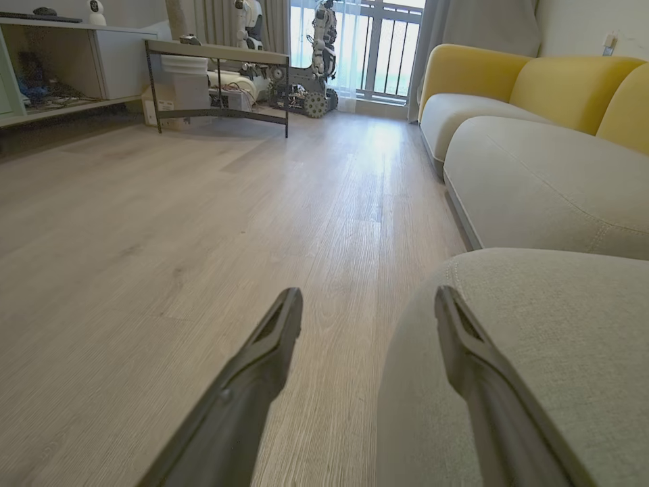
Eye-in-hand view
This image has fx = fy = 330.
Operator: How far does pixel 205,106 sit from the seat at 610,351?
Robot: ~8.0 feet
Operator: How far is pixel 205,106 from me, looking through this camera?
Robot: ~7.3 feet
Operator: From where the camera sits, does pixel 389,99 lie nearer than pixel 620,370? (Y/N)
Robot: N
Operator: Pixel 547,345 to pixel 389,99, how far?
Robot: ~11.9 feet
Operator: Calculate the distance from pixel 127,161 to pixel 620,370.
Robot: ~5.9 feet
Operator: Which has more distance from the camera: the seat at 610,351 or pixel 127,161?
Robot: pixel 127,161
